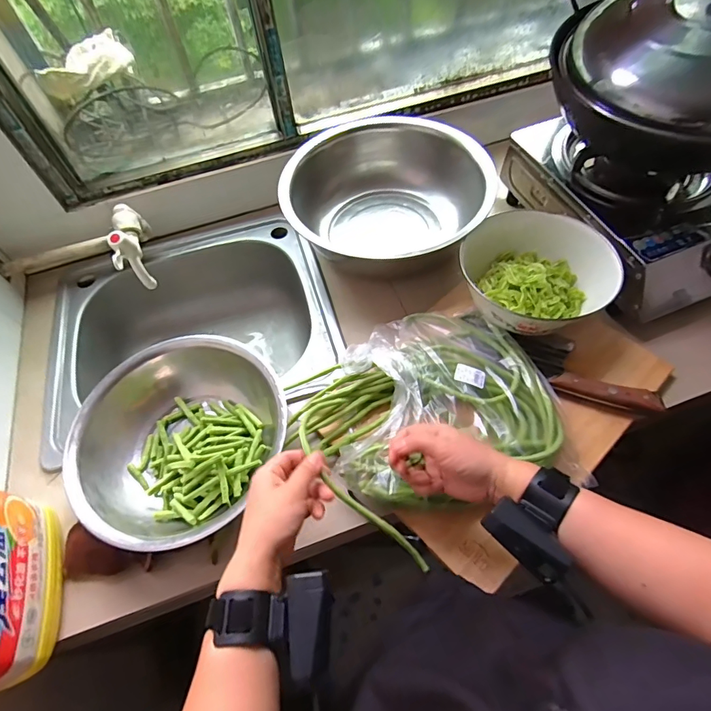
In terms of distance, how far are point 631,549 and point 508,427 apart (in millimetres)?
201

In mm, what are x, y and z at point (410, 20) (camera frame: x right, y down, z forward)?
(116, -710, 900)

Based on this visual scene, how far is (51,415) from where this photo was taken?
0.616 meters

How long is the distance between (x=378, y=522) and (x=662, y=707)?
28.8 centimetres

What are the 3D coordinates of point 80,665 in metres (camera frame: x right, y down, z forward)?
(-0.456, 0.515, 0.705)

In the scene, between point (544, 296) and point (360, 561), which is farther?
point (360, 561)

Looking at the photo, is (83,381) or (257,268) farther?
(257,268)

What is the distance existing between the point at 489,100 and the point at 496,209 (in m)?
0.192

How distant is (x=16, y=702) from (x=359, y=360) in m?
0.695

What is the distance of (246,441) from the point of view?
54.0cm

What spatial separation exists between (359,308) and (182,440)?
330mm

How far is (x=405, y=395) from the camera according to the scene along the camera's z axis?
20.32 inches

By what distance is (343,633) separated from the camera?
112.5 cm

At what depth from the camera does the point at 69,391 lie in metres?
0.640

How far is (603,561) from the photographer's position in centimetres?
34.2

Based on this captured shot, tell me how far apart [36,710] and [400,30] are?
54.10 inches

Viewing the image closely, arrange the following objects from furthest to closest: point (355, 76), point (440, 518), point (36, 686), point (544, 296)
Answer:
point (355, 76) > point (36, 686) > point (544, 296) > point (440, 518)

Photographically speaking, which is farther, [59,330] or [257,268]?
[257,268]

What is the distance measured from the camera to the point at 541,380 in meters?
0.549

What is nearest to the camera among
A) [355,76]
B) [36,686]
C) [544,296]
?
[544,296]

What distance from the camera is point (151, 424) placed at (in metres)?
0.575

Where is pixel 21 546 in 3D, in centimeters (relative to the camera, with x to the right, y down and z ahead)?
(-34.7, 19.9, 44.2)

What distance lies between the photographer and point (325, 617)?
1.077 ft
